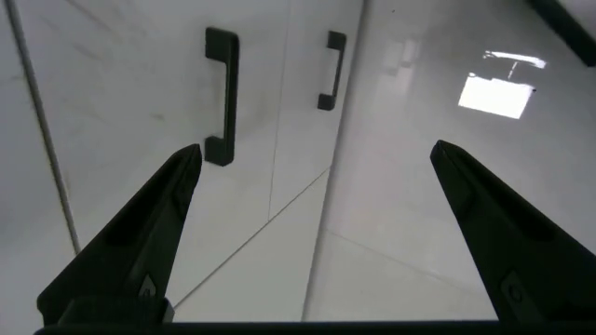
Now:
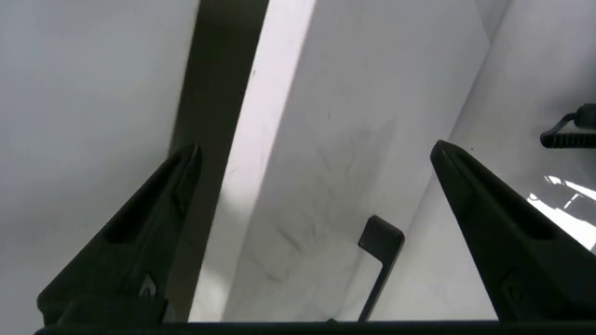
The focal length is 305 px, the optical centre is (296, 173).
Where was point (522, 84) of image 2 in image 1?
out of view
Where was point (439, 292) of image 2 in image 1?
[396, 157]
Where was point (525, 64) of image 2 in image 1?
out of view
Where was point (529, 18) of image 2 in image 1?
out of view
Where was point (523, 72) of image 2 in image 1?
out of view
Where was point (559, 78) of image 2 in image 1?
out of view
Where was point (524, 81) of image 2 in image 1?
out of view
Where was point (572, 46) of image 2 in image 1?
out of view
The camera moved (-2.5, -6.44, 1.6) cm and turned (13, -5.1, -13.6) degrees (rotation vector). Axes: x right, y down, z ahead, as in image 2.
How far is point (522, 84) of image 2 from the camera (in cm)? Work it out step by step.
In image 1: out of view, so can't triangulate
Estimated depth: about 47.2 cm
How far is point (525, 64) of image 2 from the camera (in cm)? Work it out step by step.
In image 1: out of view, so can't triangulate
Estimated depth: about 47.0 cm
